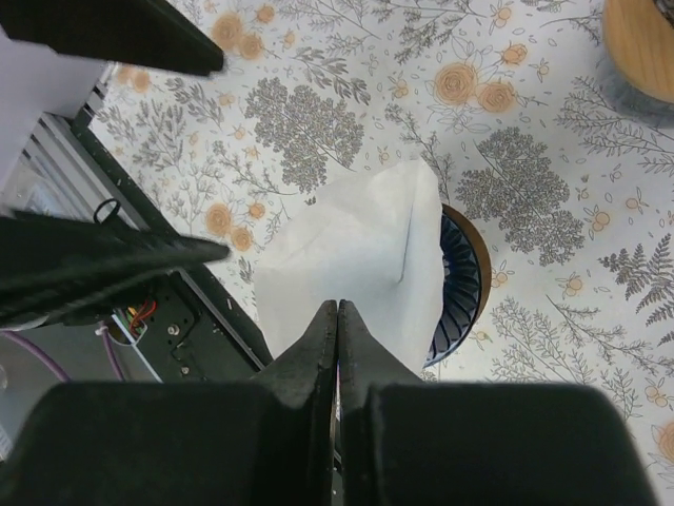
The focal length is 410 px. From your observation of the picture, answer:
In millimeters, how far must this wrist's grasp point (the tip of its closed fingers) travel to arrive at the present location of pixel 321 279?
40

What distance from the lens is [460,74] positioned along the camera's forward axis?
1.267 feet

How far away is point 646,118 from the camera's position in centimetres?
33.3

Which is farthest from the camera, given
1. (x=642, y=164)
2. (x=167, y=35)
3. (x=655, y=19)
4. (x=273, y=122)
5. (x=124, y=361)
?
(x=124, y=361)

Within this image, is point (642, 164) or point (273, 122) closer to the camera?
point (642, 164)

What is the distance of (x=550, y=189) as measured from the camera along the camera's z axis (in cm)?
36.2

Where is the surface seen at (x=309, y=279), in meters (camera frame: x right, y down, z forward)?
(-0.015, 0.010, 0.191)

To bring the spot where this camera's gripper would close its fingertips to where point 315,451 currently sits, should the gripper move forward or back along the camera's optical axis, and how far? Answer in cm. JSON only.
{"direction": "back", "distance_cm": 9.7}

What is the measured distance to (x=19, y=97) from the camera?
1.888ft

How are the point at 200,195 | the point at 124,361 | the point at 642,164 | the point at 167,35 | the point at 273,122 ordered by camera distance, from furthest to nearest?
1. the point at 124,361
2. the point at 200,195
3. the point at 273,122
4. the point at 642,164
5. the point at 167,35

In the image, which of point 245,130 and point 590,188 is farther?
point 245,130

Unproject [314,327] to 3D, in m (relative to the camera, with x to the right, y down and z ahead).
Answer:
(-0.007, 0.019, 0.113)

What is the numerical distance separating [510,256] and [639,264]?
101 millimetres

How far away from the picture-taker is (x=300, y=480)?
55 millimetres

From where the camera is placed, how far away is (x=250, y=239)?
48.3 cm

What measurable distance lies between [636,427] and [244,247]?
42.1 centimetres

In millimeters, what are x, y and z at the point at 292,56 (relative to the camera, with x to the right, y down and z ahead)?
(-54, -221, 451)

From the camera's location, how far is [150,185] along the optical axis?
0.54 m

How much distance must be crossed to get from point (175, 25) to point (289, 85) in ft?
1.08

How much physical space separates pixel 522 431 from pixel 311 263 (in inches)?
6.39

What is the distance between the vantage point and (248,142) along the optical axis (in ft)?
1.57

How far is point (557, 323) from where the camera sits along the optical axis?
0.36 metres

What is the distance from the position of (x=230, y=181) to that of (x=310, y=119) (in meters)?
0.12

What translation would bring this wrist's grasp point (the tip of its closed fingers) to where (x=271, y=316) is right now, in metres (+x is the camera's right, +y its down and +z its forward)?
(-0.033, 0.010, 0.053)

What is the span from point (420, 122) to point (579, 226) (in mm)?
173

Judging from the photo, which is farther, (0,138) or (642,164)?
(0,138)

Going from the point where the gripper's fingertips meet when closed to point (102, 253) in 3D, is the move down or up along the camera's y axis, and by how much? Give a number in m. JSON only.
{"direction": "up", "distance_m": 0.020}
